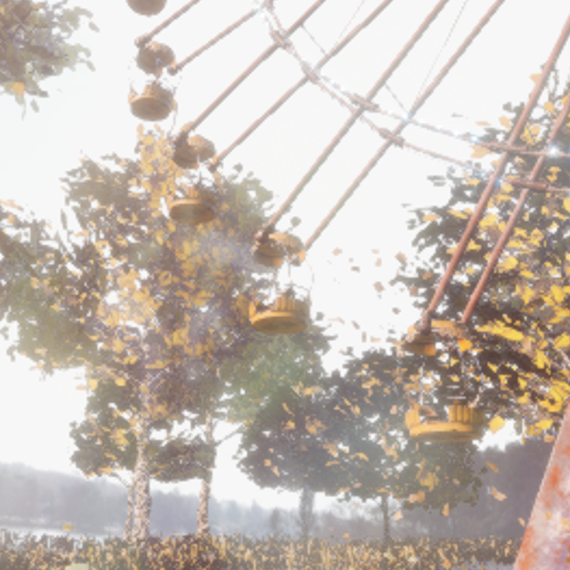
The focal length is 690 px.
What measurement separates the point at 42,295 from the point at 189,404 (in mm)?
14507

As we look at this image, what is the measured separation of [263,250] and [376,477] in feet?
57.2

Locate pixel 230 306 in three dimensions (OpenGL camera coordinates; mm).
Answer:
(-3965, -1410, -45534)

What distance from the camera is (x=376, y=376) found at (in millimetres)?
36505

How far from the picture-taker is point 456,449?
122 ft

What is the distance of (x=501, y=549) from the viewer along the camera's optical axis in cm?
4843

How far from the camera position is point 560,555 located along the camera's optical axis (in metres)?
10.8

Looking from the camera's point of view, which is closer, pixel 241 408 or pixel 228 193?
pixel 228 193

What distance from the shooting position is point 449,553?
4392 cm

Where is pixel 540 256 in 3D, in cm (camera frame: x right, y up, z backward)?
(919, 107, -2802)

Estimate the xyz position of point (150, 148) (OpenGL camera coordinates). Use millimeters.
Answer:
(-11445, 11229, -55777)

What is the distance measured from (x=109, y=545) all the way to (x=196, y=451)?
913 cm

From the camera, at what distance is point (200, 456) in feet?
173

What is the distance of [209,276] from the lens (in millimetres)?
51527

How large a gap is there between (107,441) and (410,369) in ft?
83.4

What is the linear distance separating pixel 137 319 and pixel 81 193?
985 cm

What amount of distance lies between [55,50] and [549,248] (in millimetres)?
29315

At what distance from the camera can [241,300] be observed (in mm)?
43837

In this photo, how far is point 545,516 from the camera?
11241mm
